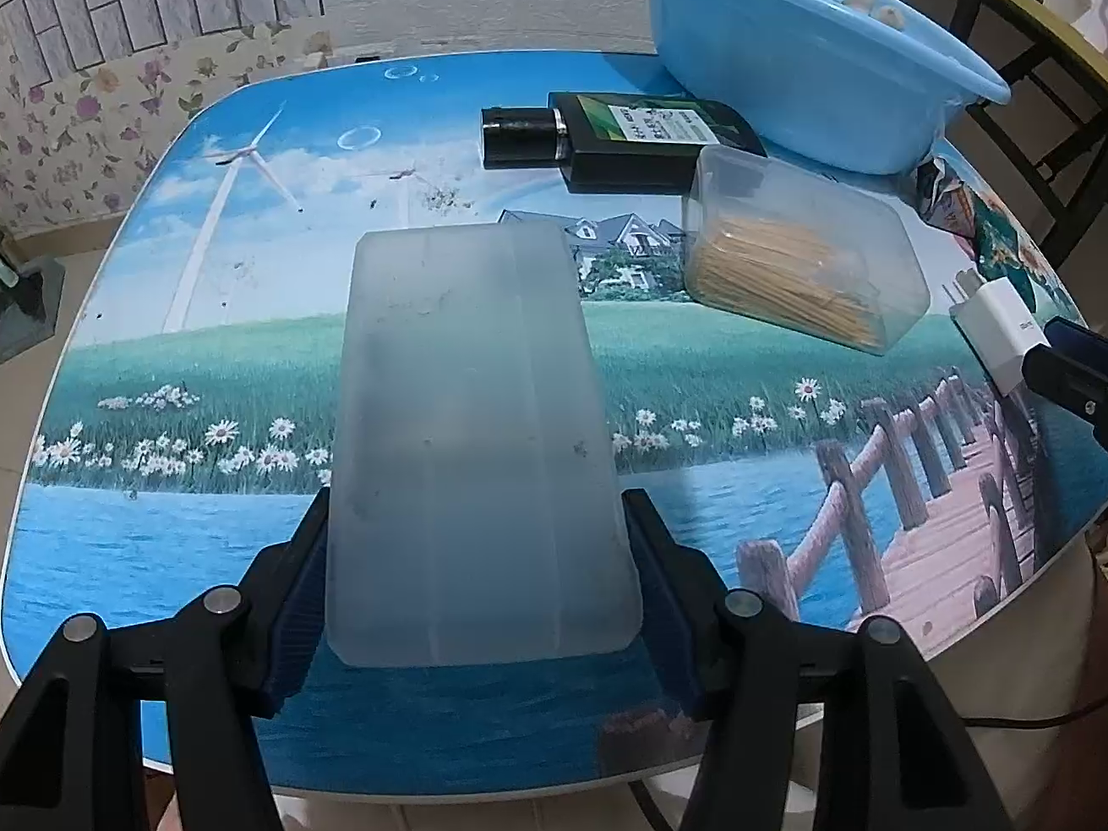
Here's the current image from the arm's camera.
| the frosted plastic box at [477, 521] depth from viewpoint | 9.7 cm. |
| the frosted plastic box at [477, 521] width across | 5.8 cm. |
